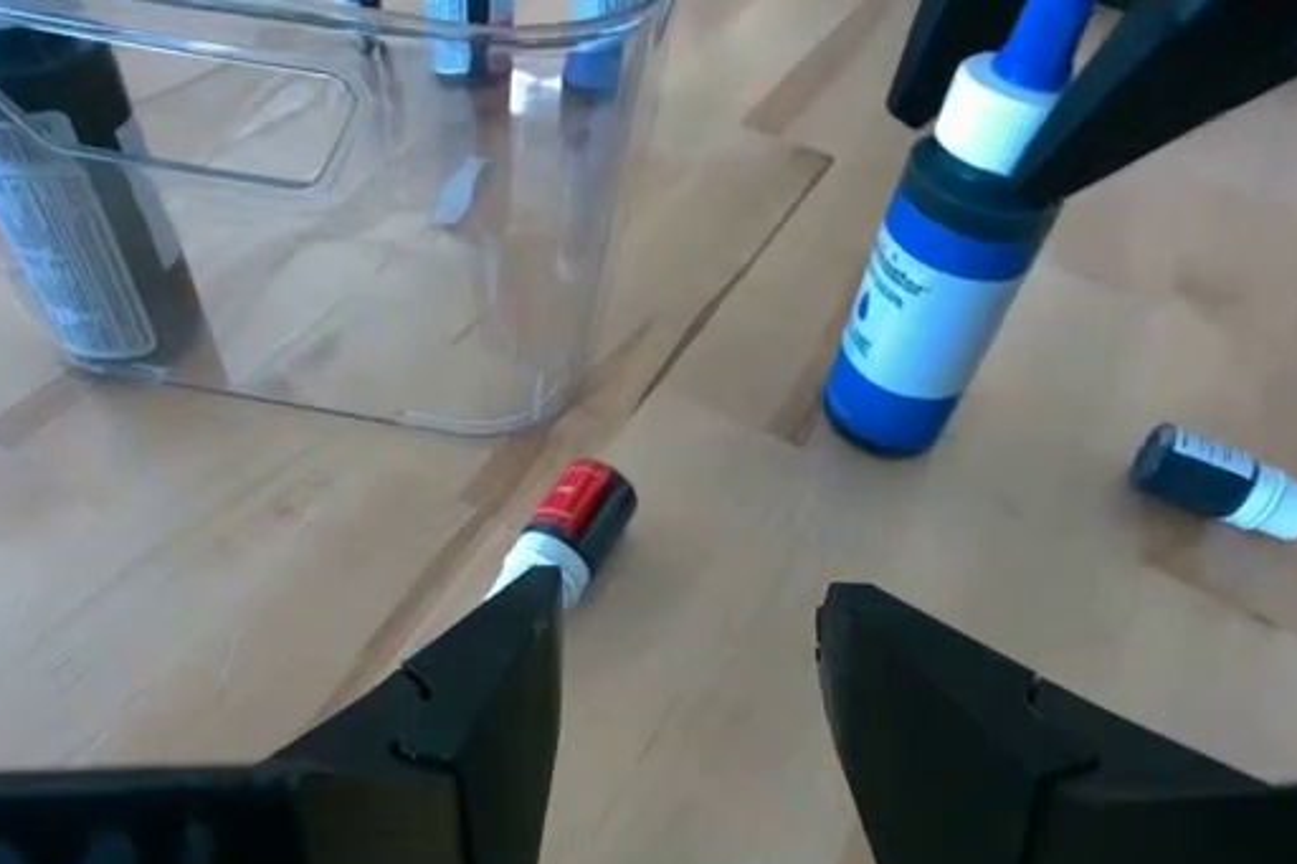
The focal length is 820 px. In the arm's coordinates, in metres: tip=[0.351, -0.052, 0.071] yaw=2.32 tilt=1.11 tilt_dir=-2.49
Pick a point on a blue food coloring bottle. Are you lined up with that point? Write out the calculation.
Blue food coloring bottle: pixel (920, 302)
Going straight down, the gripper lands at: (615, 796)
Gap right in the picture ≈ 0.060 m
Gap up in the picture ≈ 0.093 m
Picture right, in the arm's axes = (cos(yaw), sin(yaw)) = (cos(2.32), sin(2.32)) = (-0.681, 0.732)
Picture up, in the arm's axes = (-sin(yaw), cos(yaw)) = (-0.732, -0.681)
Move = gap right × picture right + gap up × picture up = 0.060 × (-0.681, 0.732) + 0.093 × (-0.732, -0.681) = (-0.109, -0.019) m
Goal = tip + move = (0.351, -0.052) + (-0.109, -0.019) = (0.242, -0.071) m
Distance to move = √((-0.109)² + (-0.019)²) = 0.111 m
Lined up (within 0.02 m)? 0.111 ≥ 0.02, so no
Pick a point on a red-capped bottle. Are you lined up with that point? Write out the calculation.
Red-capped bottle: pixel (576, 515)
Going straight down, the gripper lands at: (615, 796)
Gap right in the picture ≈ -0.013 m
Gap up in the picture ≈ 0.053 m
Picture right, in the arm's axes = (cos(yaw), sin(yaw)) = (cos(2.32), sin(2.32)) = (-0.681, 0.732)
Picture up, in the arm's axes = (-sin(yaw), cos(yaw)) = (-0.732, -0.681)
Move = gap right × picture right + gap up × picture up = -0.013 × (-0.681, 0.732) + 0.053 × (-0.732, -0.681) = (-0.030, -0.046) m
Goal = tip + move = (0.351, -0.052) + (-0.030, -0.046) = (0.321, -0.098) m
Distance to move = √((-0.030)² + (-0.046)²) = 0.055 m
Lined up (within 0.02 m)? 0.055 ≥ 0.02, so no
